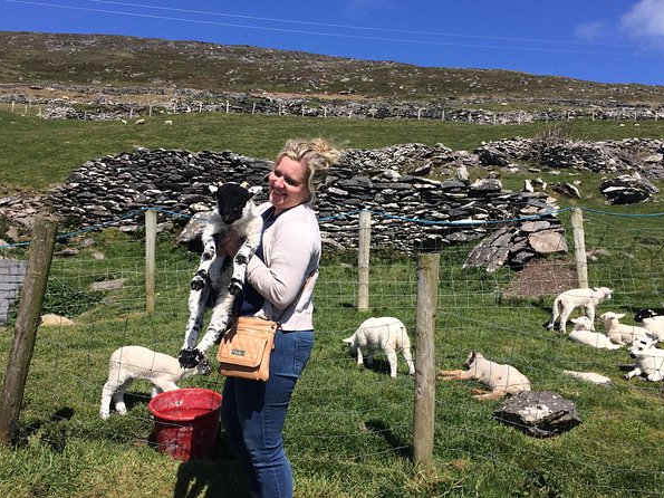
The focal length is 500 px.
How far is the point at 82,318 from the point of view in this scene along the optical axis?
974 cm

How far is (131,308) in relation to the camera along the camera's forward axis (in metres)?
10.1

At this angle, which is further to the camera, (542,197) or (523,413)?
(542,197)

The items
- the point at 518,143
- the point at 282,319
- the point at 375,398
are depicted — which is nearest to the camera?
the point at 282,319

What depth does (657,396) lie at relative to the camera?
606 centimetres

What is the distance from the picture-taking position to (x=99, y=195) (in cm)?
1741

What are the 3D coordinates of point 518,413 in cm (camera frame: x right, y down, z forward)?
(181, 160, 487)

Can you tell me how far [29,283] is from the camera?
13.7 feet

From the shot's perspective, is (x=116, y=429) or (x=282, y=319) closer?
(x=282, y=319)

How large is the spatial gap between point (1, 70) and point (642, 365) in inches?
3157

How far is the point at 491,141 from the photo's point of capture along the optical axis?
24932 mm

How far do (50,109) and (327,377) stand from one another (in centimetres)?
3973

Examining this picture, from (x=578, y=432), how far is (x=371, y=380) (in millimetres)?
2360

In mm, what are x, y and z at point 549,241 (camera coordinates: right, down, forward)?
(5204, -173, 12012)

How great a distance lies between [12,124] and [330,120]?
65.7 feet

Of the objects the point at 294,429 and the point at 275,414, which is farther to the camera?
the point at 294,429

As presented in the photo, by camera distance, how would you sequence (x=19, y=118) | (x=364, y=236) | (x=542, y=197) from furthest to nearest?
(x=19, y=118) → (x=542, y=197) → (x=364, y=236)

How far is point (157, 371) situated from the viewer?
5239 millimetres

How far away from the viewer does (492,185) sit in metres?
14.6

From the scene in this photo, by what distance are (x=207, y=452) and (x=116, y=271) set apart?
9.64 metres

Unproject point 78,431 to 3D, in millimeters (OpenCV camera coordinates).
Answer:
(-2272, 1637, 4535)

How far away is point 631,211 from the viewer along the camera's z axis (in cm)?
1742

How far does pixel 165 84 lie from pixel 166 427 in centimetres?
6701
